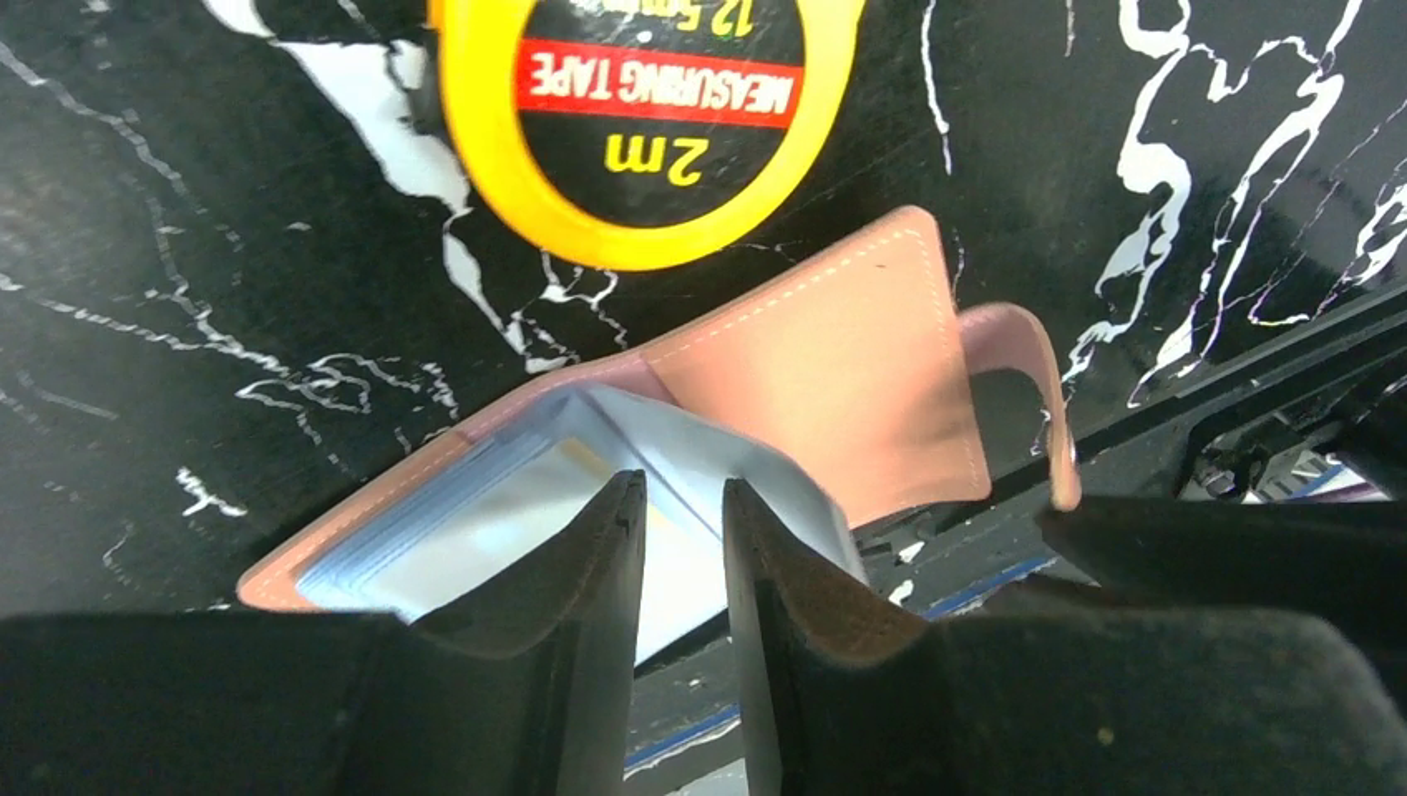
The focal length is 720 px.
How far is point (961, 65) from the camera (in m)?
0.131
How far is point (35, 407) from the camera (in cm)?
11.3
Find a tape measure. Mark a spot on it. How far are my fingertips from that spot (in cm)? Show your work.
Where the fingertips would meet: pixel (679, 490), depth ≈ 14.9 cm
Tape measure: pixel (642, 108), depth ≈ 9.4 cm
Ahead = object depth − fingertip depth = 9.4 − 14.9 = -5.5 cm
Right of the fingertips ≈ -0.4 cm
Down from the fingertips ≈ -5.7 cm
Distance = √(ahead² + right² + down²) = √((-5.5)² + (-0.4)² + (-5.7)²) = 7.9 cm
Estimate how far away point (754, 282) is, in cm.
14.8
